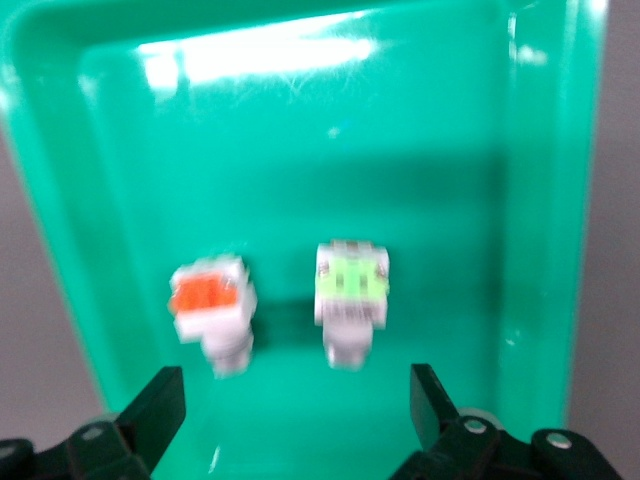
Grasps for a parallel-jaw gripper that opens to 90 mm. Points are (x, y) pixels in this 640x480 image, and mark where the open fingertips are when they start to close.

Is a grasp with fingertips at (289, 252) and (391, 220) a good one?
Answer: No

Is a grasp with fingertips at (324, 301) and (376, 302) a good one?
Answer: No

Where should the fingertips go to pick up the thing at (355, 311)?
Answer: [[300, 300], [401, 303]]

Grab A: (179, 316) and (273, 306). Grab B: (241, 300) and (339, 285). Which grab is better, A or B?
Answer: A

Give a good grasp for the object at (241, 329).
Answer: [[168, 320], [286, 302]]

